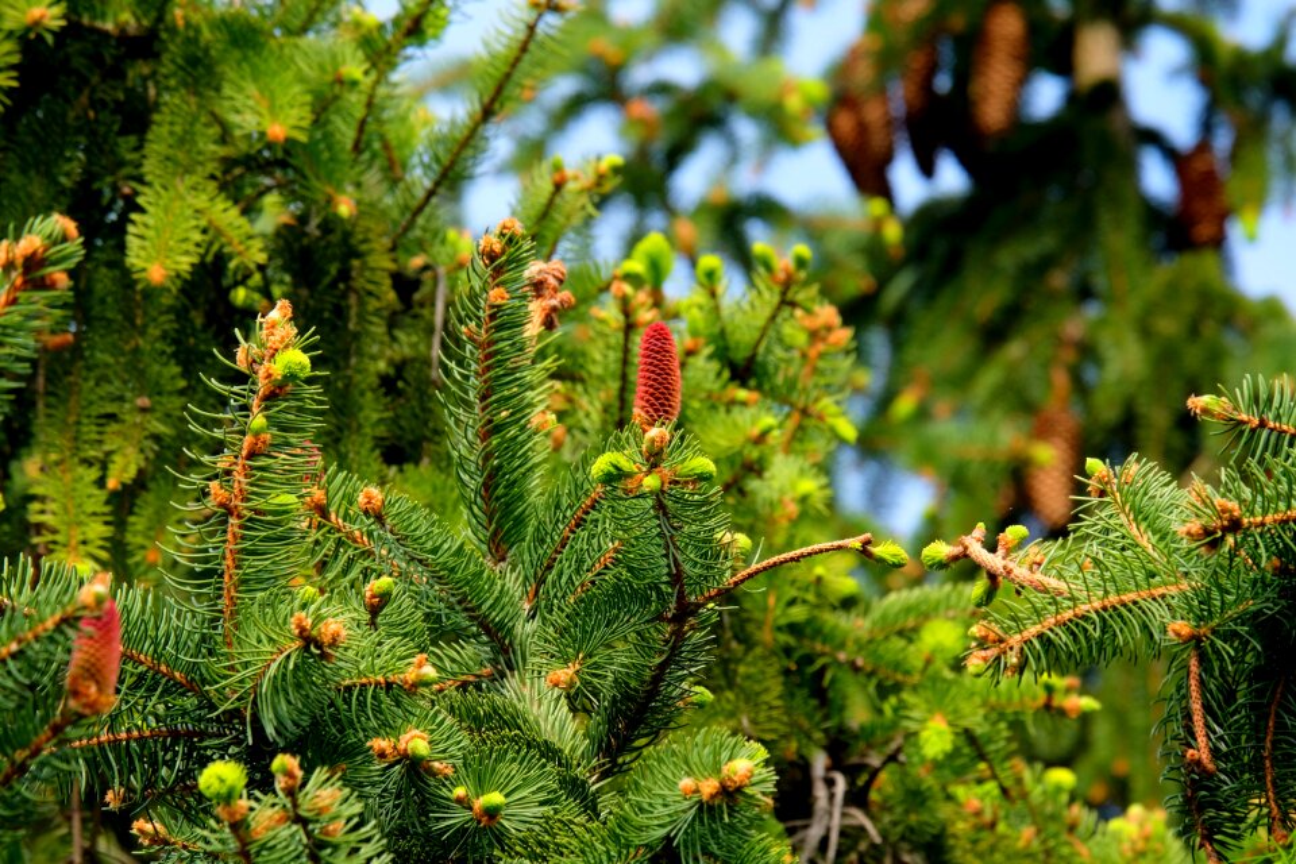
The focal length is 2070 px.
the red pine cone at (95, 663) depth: 79cm
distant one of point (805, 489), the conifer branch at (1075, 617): point (805, 489)
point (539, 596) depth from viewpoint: 98cm
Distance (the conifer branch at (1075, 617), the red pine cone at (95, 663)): 44cm
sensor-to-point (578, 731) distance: 96cm
